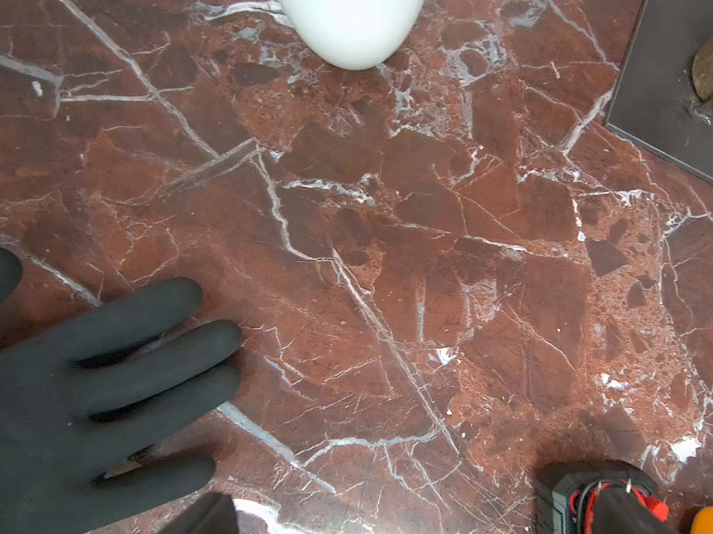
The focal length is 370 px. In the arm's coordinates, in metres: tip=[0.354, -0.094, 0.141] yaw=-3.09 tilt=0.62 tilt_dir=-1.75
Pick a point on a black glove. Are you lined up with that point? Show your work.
Black glove: at (26, 406)
Where the gripper would land, going straight down: (379, 419)
Gap right in the picture ≈ -0.163 m
Gap up in the picture ≈ 0.015 m
Picture right, in the arm's axes = (cos(yaw), sin(yaw)) = (cos(-3.09), sin(-3.09)) = (-0.999, -0.052)
Picture up, in the arm's axes = (-sin(yaw), cos(yaw)) = (0.052, -0.999)
Move = gap right × picture right + gap up × picture up = -0.163 × (-0.999, -0.052) + 0.015 × (0.052, -0.999) = (0.164, -0.007) m
Target = tip + move = (0.354, -0.094) + (0.164, -0.007) = (0.518, -0.101) m
Length of the move = √(0.164² + (-0.007)²) = 0.164 m
Lined up (within 0.02 m)? 0.164 ≥ 0.02, so no
